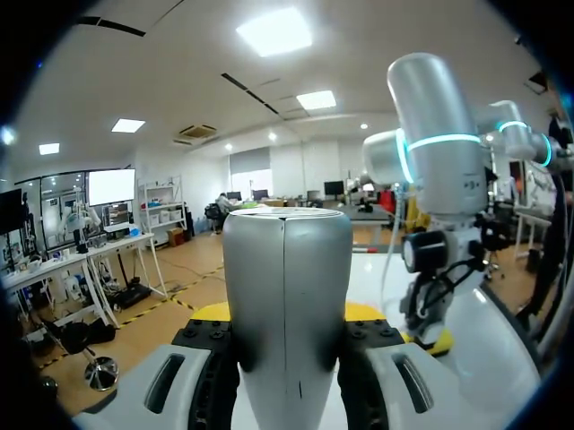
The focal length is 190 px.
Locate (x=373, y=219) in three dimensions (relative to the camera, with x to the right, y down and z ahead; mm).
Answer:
(683, -17, 1482)

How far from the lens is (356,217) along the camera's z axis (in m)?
1.641

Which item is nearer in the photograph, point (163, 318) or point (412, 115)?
point (412, 115)

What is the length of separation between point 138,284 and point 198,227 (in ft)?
10.881

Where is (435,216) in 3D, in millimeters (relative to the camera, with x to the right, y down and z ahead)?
(155, -6, 162)

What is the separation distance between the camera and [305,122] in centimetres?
371.9

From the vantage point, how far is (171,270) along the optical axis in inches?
96.67

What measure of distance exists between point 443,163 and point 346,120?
13.858ft

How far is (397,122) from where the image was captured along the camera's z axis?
336.0cm

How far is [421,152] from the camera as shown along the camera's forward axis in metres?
0.150

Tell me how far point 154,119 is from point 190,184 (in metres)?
2.485

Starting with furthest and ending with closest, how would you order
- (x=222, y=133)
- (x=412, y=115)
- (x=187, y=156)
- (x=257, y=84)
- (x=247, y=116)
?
(x=187, y=156) → (x=222, y=133) → (x=247, y=116) → (x=257, y=84) → (x=412, y=115)

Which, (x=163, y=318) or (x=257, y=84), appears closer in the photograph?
(x=163, y=318)

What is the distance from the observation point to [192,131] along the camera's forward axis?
3.442 meters

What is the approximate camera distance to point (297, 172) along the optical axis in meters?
4.944

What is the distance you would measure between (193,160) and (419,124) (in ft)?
18.636

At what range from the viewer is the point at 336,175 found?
183.58 inches
